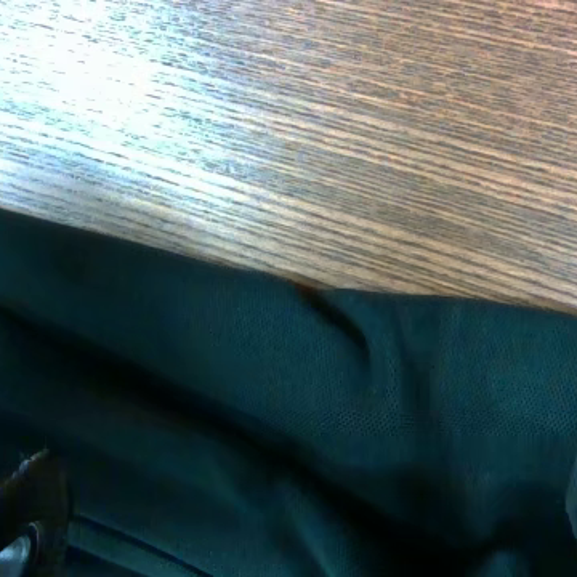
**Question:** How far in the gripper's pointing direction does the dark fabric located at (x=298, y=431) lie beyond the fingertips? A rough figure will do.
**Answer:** That'd be 0.04 m.

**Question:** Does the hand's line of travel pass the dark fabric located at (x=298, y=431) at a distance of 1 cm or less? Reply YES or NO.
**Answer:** NO

